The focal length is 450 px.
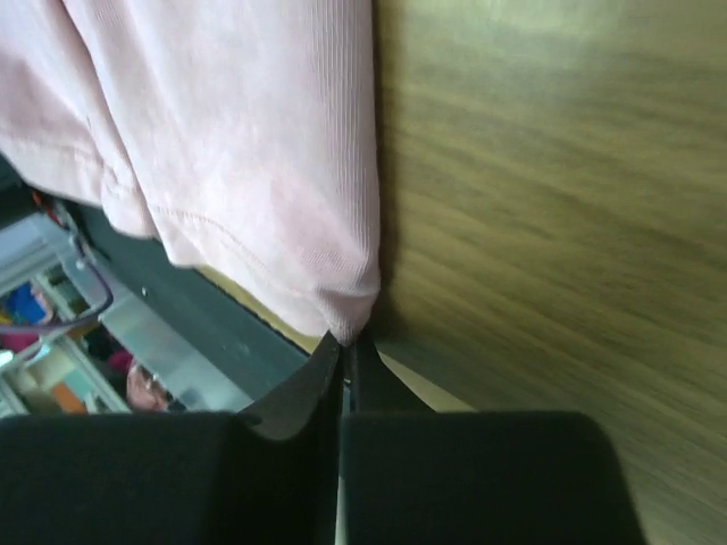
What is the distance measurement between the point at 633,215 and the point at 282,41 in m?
0.07

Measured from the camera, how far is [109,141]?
17.7 centimetres

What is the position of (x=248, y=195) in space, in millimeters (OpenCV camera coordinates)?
(-35, -23, 132)

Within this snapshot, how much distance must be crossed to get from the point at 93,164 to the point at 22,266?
566 millimetres

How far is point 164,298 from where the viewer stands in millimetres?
339

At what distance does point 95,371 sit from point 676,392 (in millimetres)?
2540

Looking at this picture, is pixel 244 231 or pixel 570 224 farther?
pixel 244 231

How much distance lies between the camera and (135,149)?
0.16 metres

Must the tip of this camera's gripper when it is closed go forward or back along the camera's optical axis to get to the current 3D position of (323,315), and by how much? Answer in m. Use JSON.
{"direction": "back", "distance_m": 0.020}

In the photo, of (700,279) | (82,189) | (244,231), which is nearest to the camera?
(700,279)

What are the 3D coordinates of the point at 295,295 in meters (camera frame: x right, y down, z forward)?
(-0.022, 0.006, 0.138)

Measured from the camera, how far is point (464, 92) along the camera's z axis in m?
0.07

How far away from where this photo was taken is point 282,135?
10.4 cm

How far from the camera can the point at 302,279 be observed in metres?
0.13

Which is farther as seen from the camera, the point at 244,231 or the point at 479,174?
the point at 244,231

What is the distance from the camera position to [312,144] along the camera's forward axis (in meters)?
0.10

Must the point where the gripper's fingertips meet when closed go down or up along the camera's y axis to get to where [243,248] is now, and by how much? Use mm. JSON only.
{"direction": "up", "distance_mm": 28}

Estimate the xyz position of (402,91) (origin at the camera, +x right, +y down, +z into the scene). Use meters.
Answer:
(0.006, -0.032, 0.077)

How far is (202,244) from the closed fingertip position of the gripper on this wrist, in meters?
0.07

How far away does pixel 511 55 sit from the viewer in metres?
0.06

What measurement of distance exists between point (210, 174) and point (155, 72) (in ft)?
0.11

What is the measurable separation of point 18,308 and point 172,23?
2.47 meters

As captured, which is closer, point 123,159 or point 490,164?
point 490,164

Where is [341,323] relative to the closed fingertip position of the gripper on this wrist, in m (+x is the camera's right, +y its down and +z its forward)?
(-0.001, -0.006, -0.024)

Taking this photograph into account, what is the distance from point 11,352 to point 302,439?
9.145ft

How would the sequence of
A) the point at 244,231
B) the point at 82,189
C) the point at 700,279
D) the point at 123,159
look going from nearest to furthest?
1. the point at 700,279
2. the point at 244,231
3. the point at 123,159
4. the point at 82,189

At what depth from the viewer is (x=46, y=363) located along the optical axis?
219.4 centimetres
